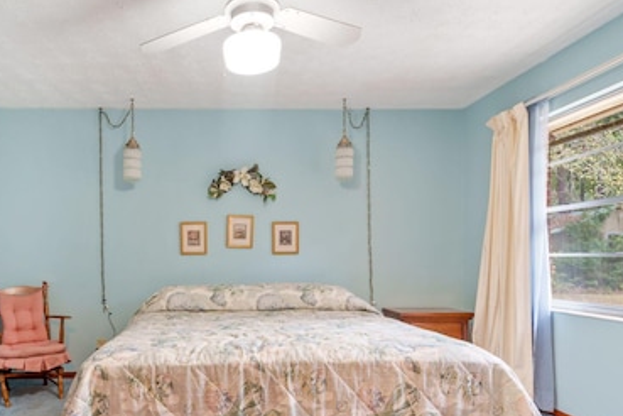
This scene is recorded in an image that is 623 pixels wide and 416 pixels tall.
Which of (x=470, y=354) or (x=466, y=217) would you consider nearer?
(x=470, y=354)

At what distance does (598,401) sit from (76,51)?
3.92 meters

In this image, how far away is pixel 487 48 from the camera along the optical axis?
3262mm

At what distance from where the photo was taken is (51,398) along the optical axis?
113 inches

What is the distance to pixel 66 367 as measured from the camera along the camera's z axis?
3.38 m

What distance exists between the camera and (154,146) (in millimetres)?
3815

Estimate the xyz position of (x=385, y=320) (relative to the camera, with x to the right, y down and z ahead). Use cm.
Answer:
(47, 78, 300)

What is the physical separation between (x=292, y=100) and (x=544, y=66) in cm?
180

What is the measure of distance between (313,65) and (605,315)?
2.45 meters

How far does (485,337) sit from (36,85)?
4.06 m

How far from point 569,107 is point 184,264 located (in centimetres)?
305

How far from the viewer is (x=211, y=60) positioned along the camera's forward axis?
302 centimetres

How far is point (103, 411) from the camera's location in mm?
1625

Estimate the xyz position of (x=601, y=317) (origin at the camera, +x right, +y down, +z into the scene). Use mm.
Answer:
(1701, 688, 2925)

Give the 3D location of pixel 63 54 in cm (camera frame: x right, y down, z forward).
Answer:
(-167, -102, 277)

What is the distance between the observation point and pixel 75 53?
276cm

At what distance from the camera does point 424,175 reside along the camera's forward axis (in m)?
4.34

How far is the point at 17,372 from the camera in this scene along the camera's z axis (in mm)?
2946

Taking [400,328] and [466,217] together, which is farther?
[466,217]

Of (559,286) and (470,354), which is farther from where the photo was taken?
(559,286)

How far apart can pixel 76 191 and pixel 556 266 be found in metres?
3.89

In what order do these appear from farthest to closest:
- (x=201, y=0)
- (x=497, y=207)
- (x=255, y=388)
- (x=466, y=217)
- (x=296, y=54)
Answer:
(x=466, y=217) > (x=497, y=207) > (x=296, y=54) > (x=201, y=0) > (x=255, y=388)

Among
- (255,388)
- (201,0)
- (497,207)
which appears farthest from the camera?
(497,207)
